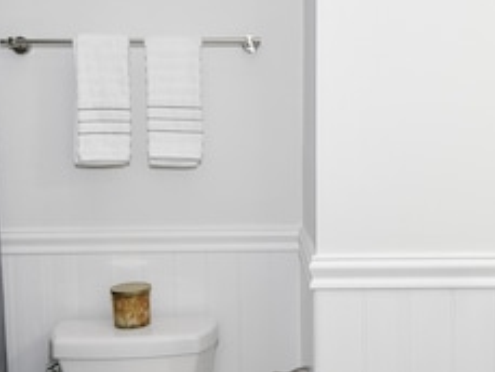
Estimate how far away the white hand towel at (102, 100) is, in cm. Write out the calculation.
Edges: (101, 34), (104, 168)
Actual span ≈ 35.2 cm
Apparent span = √((104 - 101)² + (168 - 34)²) = 134 px
Focal length ≈ 580 px
Depth = focal length · actual span / apparent span = 580 · 35.2 / 134 = 152.4 cm
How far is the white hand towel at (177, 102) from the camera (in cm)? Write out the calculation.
Edges: (173, 35), (176, 168)
Actual span ≈ 35.4 cm
Apparent span = √((176 - 173)² + (168 - 35)²) = 133 px
Depth = focal length · actual span / apparent span = 580 · 35.4 / 133 = 154.4 cm
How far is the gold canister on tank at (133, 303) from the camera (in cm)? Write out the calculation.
Edges: (130, 282), (130, 330)
Actual span ≈ 12.5 cm
Apparent span = 330 - 282 = 48 px
Depth = focal length · actual span / apparent span = 580 · 12.5 / 48 = 151.0 cm
